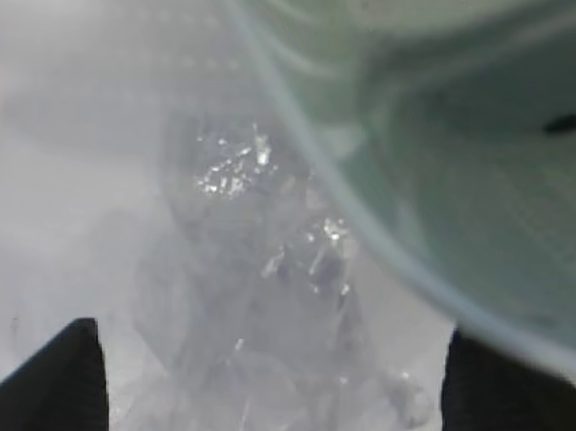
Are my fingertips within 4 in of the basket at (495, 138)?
yes

